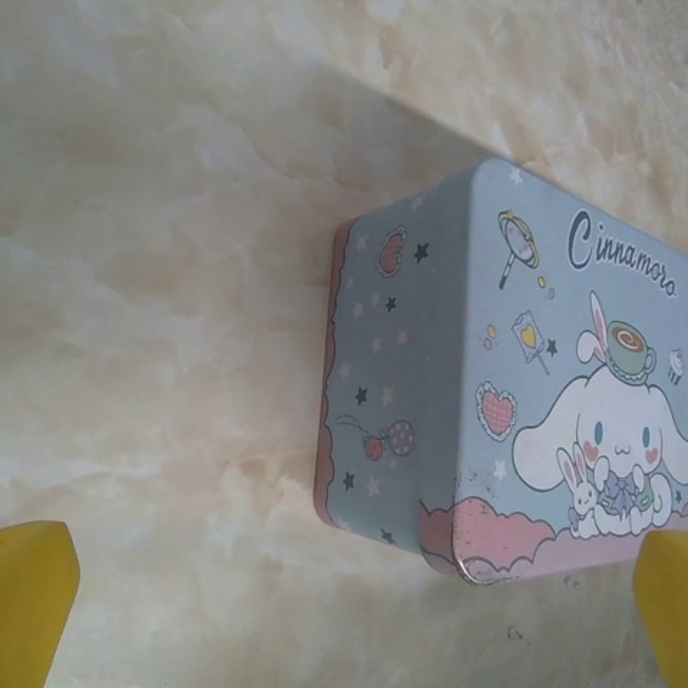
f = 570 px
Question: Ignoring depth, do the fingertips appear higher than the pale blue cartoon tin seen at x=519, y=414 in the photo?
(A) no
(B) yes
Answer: (A) no

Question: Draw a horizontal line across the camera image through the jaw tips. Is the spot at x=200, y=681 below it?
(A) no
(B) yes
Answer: (B) yes

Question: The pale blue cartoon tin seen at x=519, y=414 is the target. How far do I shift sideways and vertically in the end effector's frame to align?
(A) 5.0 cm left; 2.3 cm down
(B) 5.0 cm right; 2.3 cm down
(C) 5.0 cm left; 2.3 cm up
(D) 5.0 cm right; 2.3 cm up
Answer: (B) 5.0 cm right; 2.3 cm down

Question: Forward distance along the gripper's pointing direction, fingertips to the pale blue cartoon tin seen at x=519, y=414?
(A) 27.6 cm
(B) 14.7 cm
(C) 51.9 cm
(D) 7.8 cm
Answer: (D) 7.8 cm

